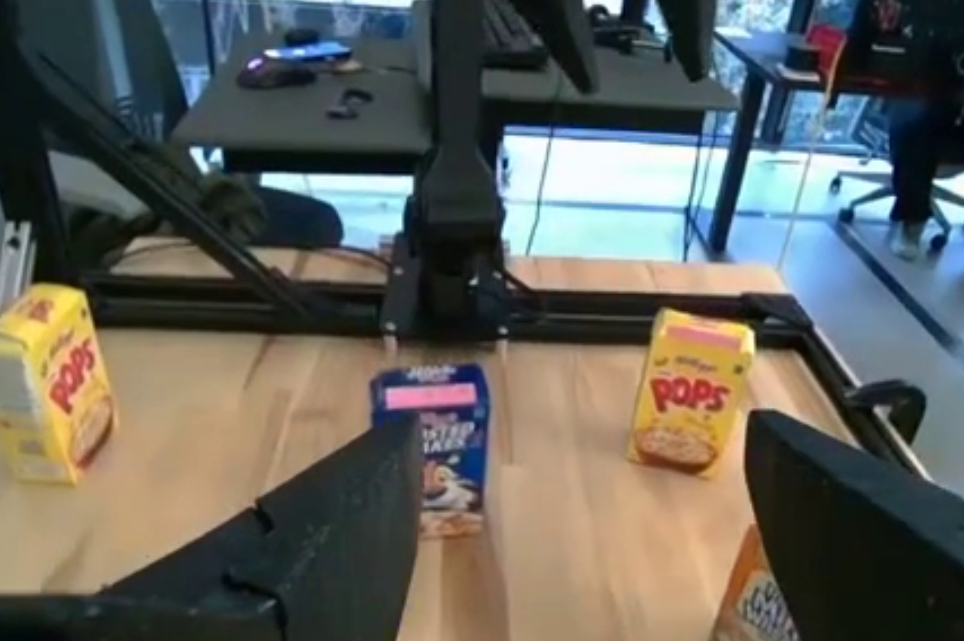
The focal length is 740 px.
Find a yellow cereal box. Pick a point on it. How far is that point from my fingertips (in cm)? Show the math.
Where the fingertips would meet: at (596, 440), depth: about 10.9 cm
Yellow cereal box: at (37, 355), depth: about 47.3 cm
Forward = object depth - fingertip depth = 47.3 - 10.9 = 36.4 cm
Right of the fingertips: about -32.8 cm
Down from the fingertips: about 0.8 cm
Total distance = sqrt(forward^2 + right^2 + down^2) = sqrt(36.4^2 + (-32.8)^2 + 0.8^2) = 49.0 cm
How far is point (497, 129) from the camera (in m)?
1.04
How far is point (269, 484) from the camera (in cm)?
54.7
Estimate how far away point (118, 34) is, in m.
1.48
